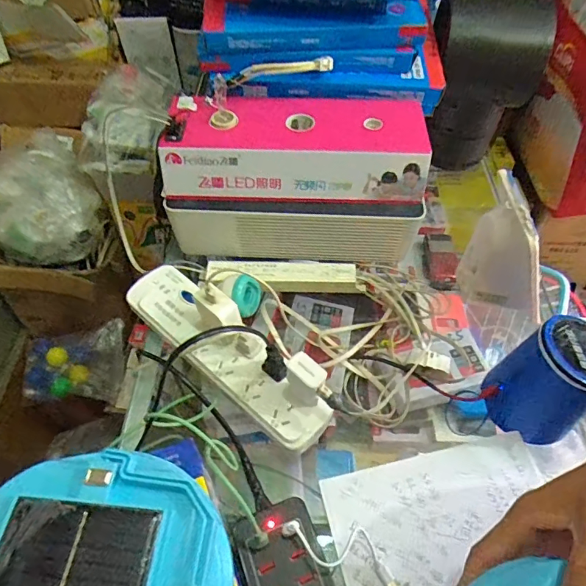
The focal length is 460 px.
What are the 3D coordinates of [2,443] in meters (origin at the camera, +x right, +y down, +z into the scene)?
(-0.728, 0.378, 1.143)

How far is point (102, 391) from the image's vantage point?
1051 millimetres

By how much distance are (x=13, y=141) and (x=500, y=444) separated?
1093mm

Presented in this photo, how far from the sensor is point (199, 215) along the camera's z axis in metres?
0.535

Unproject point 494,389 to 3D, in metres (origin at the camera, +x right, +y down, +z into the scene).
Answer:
(0.205, 0.098, 0.463)

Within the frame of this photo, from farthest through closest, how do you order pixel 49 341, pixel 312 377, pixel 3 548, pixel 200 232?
pixel 49 341 → pixel 200 232 → pixel 312 377 → pixel 3 548

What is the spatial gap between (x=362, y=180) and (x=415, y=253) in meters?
0.435

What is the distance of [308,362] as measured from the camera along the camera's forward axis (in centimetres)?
42.1

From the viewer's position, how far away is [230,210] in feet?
1.731

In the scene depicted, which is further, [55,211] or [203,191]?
[55,211]

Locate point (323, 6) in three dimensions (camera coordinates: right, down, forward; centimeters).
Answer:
(3.5, -32.3, 51.4)

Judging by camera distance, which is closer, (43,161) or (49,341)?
(43,161)

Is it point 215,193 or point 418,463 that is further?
point 215,193

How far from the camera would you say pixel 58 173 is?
2.972 ft

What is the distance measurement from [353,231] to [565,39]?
2.151 feet

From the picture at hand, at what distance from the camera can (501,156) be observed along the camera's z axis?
3.632 feet

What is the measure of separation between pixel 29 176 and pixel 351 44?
0.699 meters

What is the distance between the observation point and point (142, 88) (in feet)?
3.021

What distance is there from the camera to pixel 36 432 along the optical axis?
1.194 m

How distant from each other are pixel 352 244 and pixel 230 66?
25.5 centimetres

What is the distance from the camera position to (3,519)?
284 millimetres

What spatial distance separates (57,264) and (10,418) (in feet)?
1.623

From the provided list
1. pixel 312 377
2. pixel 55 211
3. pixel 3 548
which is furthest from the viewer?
pixel 55 211
